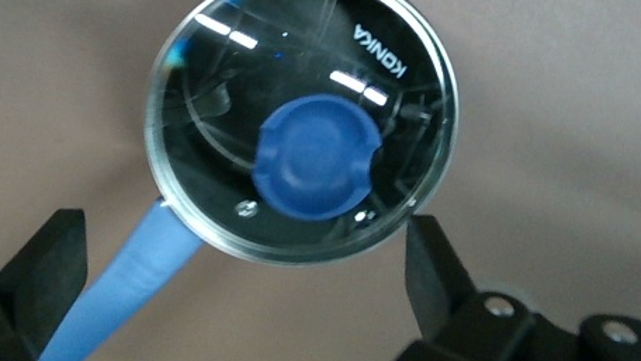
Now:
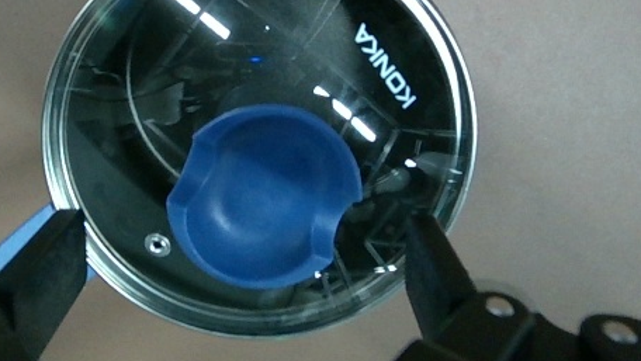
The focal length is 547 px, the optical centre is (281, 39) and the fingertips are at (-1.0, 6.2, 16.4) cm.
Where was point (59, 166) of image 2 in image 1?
[164, 171]
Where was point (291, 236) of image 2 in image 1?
[339, 179]
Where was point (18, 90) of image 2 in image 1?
[105, 123]
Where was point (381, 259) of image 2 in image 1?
[408, 192]
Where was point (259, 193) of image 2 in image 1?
[312, 155]
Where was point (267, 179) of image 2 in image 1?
[315, 145]
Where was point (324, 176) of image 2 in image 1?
[353, 135]
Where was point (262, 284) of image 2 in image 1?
[326, 215]
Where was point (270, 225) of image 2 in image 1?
[324, 175]
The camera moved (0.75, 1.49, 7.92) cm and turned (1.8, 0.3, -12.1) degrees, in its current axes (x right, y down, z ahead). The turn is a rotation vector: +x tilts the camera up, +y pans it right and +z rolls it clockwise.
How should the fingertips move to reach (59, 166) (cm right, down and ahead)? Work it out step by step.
Same point in image 1: (164, 171)
Lens distortion: small
With the camera's turn undone = (164, 171) rotated by (-1.8, -0.3, 12.1) degrees = (133, 161)
Shift in x = 133 - 59 = 74 px
Pixels from centre = 133 - 281 = -148 px
Depth = (focal length · move right - pixels from centre · move ahead) / shift = (547 · 0.75 - (-148) · 7.92) / 74 = (410.25 - (-1172.16)) / 74 = 1582.41 / 74 = 21.4 cm
Right of the camera = (x - centre x) · depth / focal length = (59 - 281) · 21.4 / 547 = -8.7 cm
Down from the camera = (y - centre y) · depth / focal length = (166 - 39) · 21.4 / 547 = 5.0 cm
From the fingertips = (right, down, depth) - fingertips = (-8.7, 5.0, 21.4) - (-1.0, 6.2, 16.4) = (-7.7, -1.2, 5.0) cm
Between the fingers? no
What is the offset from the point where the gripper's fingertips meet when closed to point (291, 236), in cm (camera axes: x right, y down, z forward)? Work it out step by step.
Same point in image 1: (339, 179)
Lens distortion: small
With the camera's turn undone = (339, 179) rotated by (-1.8, -0.3, 12.1) degrees = (304, 206)
Shift in y = 206 - 236 = -30 px
Pixels from centre = 206 - 39 = 167 px
Depth = (focal length · move down - pixels from centre · move ahead) / shift = (547 · 1.49 - 167 · 7.92) / (-30) = (815.03 - 1322.64) / (-30) = -507.61 / (-30) = 16.9 cm
Right of the camera = (x - centre x) · depth / focal length = (291 - 281) · 16.9 / 547 = 0.3 cm
Down from the camera = (y - centre y) · depth / focal length = (236 - 39) · 16.9 / 547 = 6.1 cm
From the fingertips = (right, down, depth) - fingertips = (0.3, 6.1, 16.9) - (-1.0, 6.2, 16.4) = (1.3, -0.1, 0.5) cm
Between the fingers? yes
